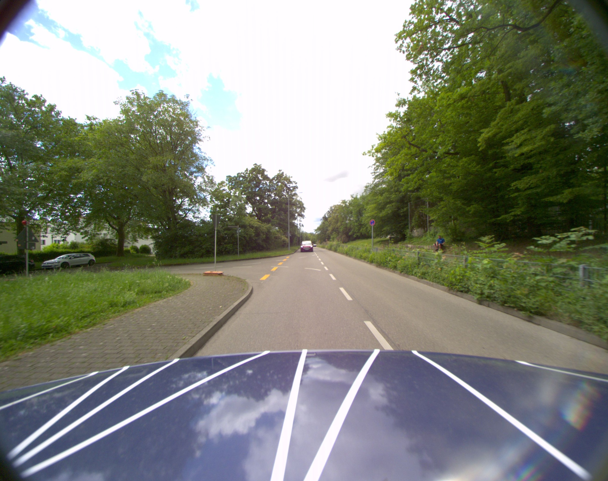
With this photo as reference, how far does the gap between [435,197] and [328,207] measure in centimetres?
6672

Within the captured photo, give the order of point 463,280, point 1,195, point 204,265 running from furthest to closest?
point 204,265
point 1,195
point 463,280

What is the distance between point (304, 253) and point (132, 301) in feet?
79.9

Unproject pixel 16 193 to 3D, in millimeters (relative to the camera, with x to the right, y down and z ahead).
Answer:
(-9948, -1694, 7360)

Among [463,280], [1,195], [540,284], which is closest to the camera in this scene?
[540,284]

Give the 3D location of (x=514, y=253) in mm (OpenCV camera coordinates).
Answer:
(11733, 572, 11935)

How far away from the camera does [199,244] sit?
69.8 feet

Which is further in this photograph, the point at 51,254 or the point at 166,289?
the point at 51,254

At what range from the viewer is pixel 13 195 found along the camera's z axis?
23.9 feet

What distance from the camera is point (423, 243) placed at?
20858 mm

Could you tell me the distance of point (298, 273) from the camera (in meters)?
11.6

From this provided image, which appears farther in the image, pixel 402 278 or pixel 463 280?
pixel 402 278

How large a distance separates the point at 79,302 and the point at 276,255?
63.8 feet

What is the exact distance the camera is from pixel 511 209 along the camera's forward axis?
1233 centimetres

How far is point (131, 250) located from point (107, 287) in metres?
45.6

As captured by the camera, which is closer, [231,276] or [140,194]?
[231,276]

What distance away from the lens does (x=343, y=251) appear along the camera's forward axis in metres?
22.8

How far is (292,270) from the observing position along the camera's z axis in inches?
504

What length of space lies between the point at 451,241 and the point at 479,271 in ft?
49.7

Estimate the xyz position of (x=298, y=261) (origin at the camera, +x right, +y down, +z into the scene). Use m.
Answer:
(-0.54, 1.57, 18.04)

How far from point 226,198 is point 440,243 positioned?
86.7ft

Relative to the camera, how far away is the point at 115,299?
5.36 meters

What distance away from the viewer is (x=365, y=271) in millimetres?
11164
